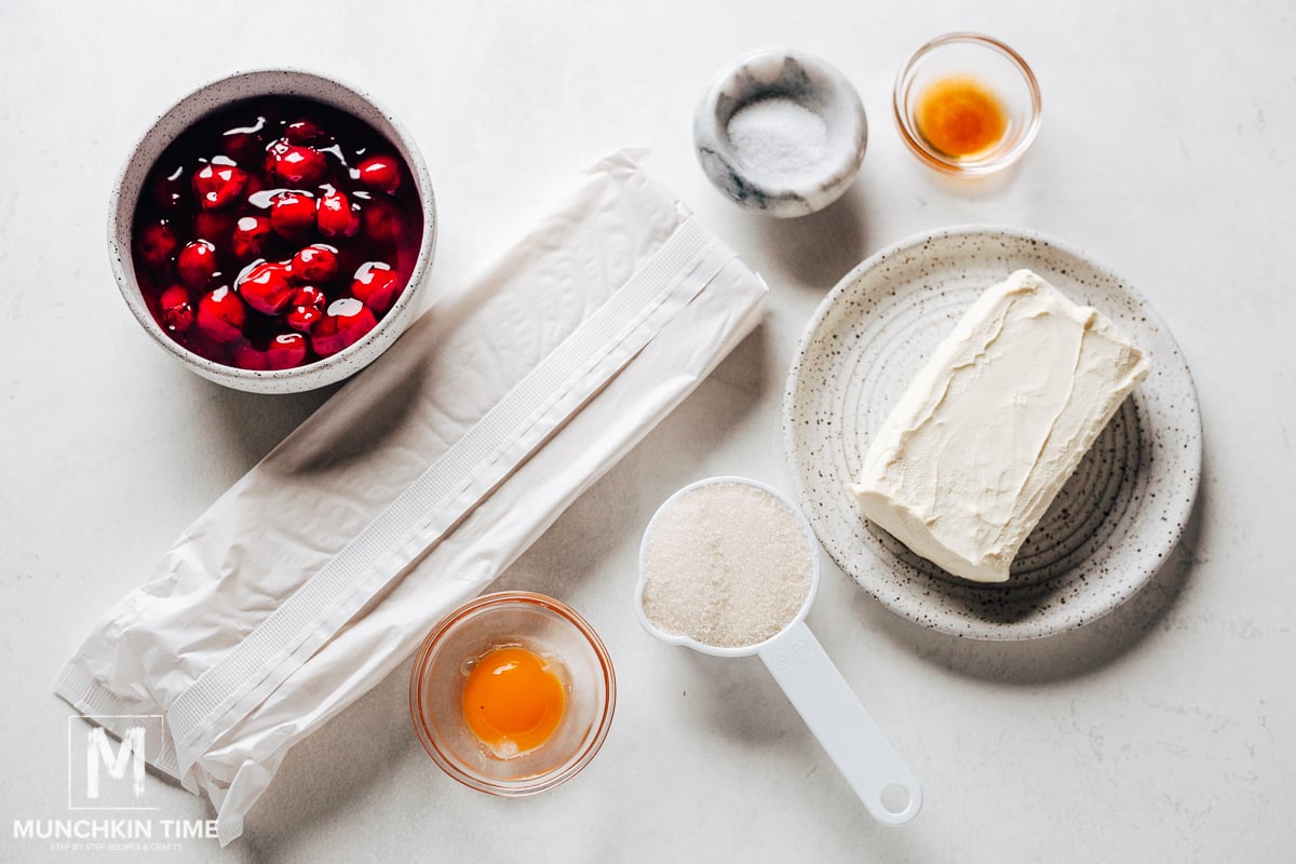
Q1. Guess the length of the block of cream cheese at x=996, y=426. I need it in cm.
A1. 11.3

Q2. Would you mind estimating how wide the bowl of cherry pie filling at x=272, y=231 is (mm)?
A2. 118

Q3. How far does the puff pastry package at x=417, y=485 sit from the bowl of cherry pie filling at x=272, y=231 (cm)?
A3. 11.0

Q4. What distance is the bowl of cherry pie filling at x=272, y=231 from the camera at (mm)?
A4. 450

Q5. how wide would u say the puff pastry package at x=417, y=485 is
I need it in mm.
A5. 93

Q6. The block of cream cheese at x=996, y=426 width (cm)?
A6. 6.9

